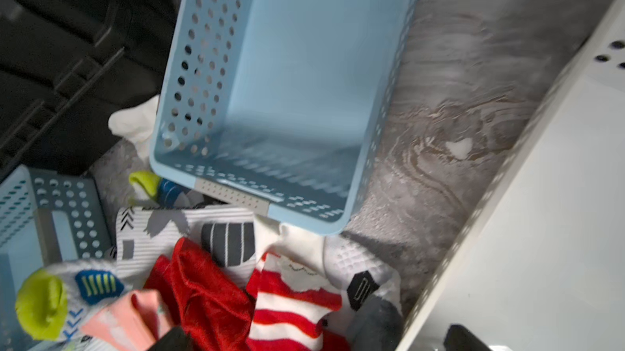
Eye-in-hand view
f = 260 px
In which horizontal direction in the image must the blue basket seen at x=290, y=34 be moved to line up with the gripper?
Right
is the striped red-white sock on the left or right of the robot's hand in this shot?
Left
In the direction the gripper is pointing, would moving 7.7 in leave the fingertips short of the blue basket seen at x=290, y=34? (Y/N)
Y
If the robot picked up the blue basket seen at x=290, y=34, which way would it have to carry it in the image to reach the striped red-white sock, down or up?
Down
